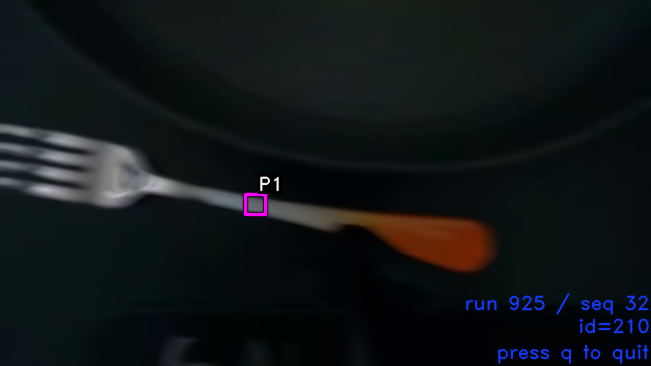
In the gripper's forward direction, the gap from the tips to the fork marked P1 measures 0.3 inches.
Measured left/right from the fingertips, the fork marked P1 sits 1.4 inches left.
